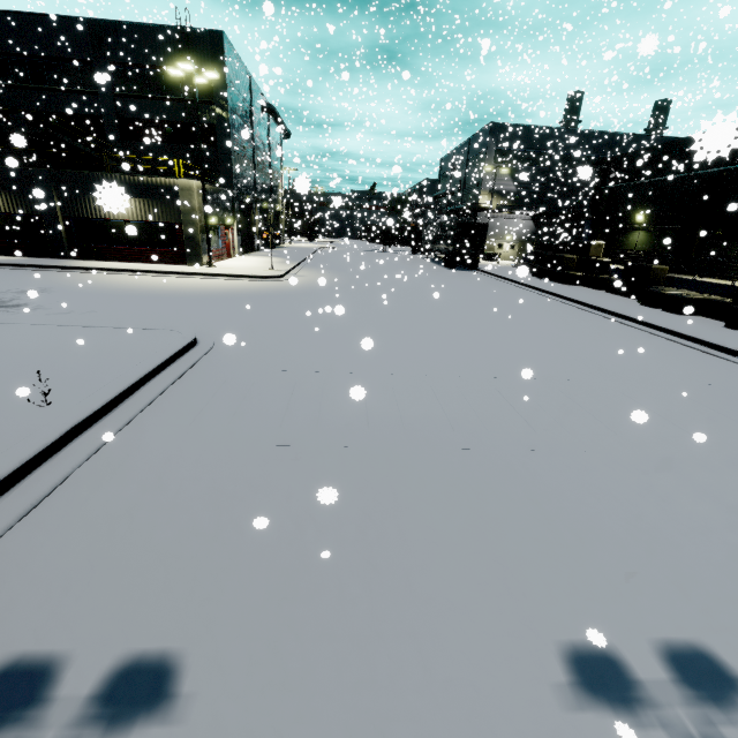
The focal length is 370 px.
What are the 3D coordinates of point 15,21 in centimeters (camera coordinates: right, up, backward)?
(-2375, 2336, -2480)

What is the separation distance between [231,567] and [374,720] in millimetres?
1712

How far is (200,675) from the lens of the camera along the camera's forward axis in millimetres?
2609

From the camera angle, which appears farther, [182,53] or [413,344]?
[182,53]

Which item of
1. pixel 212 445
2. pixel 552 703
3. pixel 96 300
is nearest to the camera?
pixel 552 703

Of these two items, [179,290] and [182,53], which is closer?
[179,290]

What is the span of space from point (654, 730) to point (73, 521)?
17.2 ft

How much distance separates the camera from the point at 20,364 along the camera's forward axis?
6965 mm

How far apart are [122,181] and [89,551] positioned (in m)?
24.9

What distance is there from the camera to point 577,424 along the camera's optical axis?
6504mm

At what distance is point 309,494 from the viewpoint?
4.43 meters

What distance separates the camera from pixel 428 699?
2553 millimetres

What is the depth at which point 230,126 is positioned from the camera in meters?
27.6

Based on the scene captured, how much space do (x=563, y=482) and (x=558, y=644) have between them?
7.71 ft

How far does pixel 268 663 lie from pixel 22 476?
3765mm

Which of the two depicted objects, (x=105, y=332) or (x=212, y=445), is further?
(x=105, y=332)

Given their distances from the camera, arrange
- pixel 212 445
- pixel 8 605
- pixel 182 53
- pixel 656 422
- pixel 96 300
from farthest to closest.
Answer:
1. pixel 182 53
2. pixel 96 300
3. pixel 656 422
4. pixel 212 445
5. pixel 8 605

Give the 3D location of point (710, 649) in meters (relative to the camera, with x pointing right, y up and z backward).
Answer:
(2.75, -2.26, -2.97)

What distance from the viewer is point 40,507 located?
4.00m

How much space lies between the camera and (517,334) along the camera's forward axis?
40.3ft

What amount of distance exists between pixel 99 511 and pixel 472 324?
11.9 meters

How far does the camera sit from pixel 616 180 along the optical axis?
36688mm

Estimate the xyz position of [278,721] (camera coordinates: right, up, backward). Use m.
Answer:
(-0.59, -2.30, -2.40)
